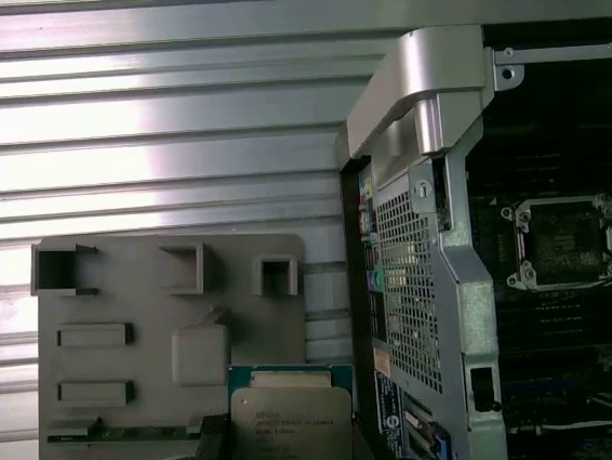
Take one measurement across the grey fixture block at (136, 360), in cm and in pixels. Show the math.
Real span ≈ 21.9 cm
Opposite edges: (38, 365), (305, 354)
Span in the image = sqrt((305 - 38)^2 + (365 - 354)^2) = 267 px
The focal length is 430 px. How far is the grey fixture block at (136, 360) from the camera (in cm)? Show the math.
Depth = focal length * real span / span in the image = 430 * 21.9 / 267 = 35.3 cm
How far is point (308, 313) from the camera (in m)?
0.36
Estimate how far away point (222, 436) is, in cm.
13.7
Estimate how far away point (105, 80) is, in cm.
36.3
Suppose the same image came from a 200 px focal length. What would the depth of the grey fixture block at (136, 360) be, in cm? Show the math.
Depth = focal length * real span / span in the image = 200 * 21.9 / 267 = 16.4 cm
